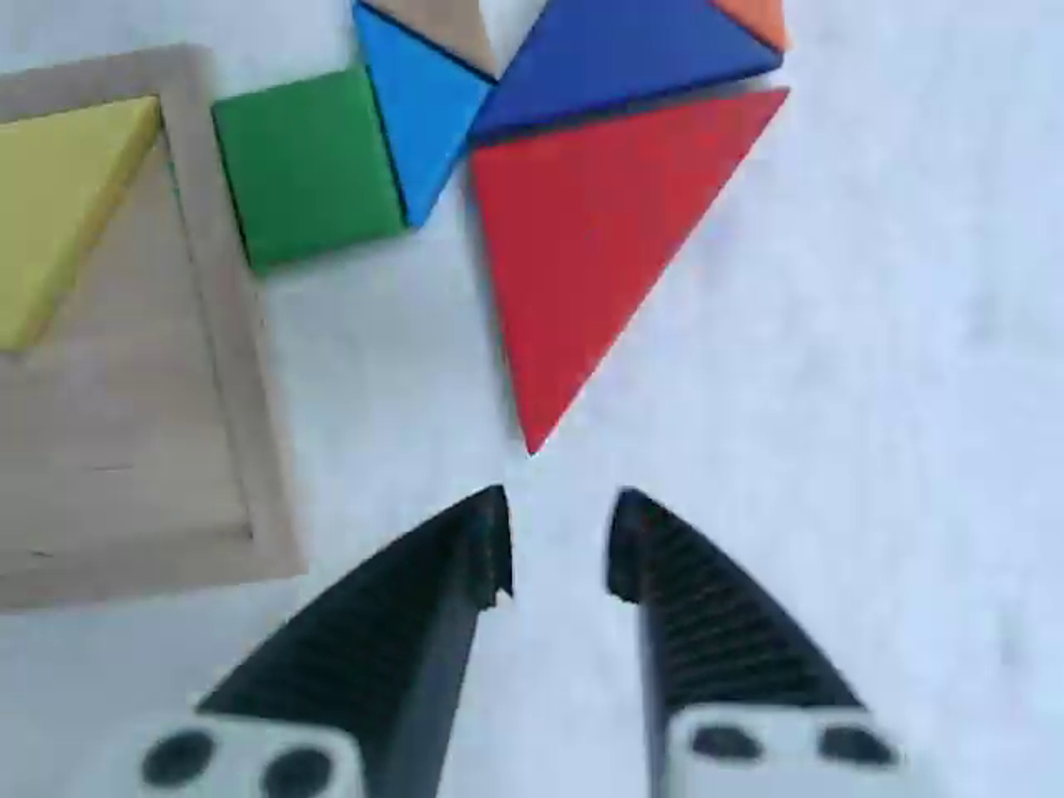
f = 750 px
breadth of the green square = 36 millimetres
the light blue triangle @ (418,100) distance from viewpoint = 168 millimetres
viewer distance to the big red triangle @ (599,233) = 171 millimetres
